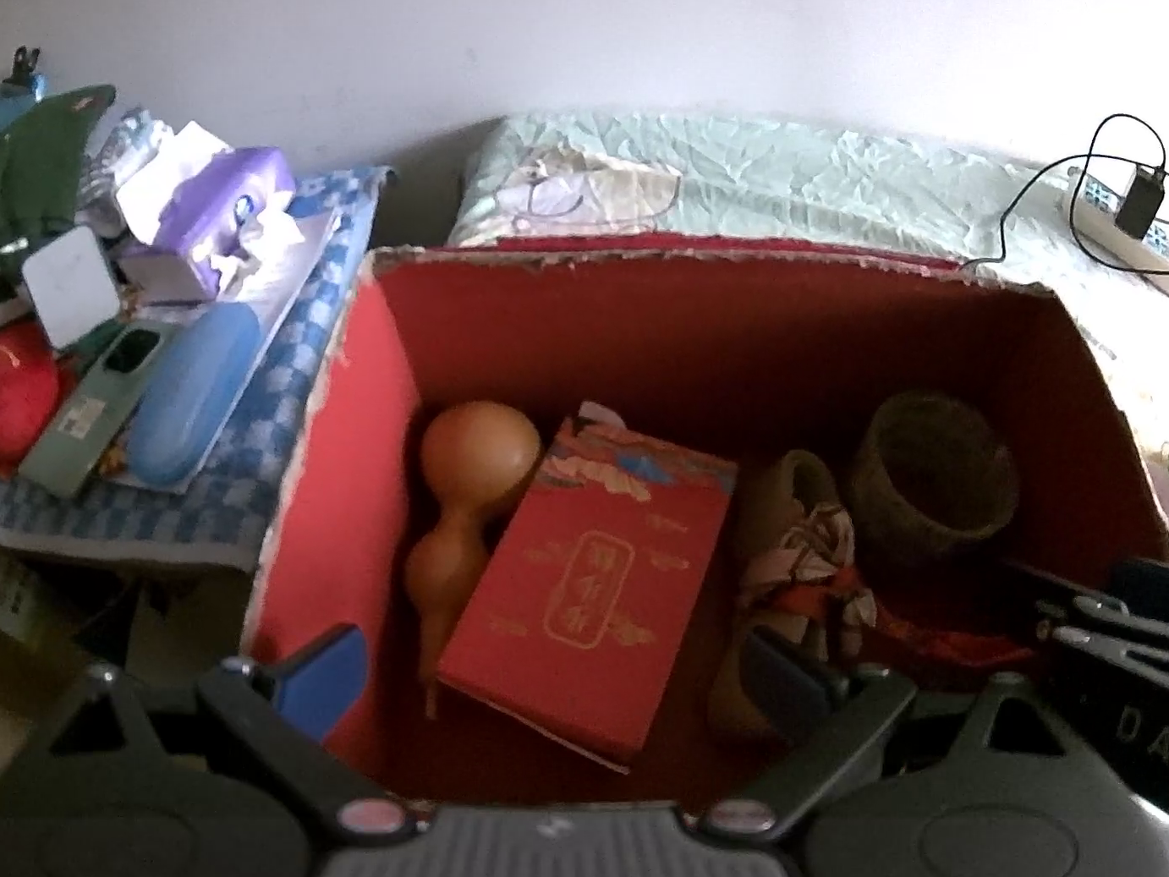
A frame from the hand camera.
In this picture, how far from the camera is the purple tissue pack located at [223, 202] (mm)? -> Its depth is about 415 mm.
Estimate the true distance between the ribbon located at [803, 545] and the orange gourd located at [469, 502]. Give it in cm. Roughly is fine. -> roughly 14 cm
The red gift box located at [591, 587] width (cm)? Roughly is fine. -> Approximately 8 cm.
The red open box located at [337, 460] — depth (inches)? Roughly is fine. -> Its depth is about 8 in.
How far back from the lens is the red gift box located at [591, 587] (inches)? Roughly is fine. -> Roughly 9 in from the viewpoint.
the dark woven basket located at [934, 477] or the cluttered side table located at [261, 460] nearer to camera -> Pretty sure it's the dark woven basket.
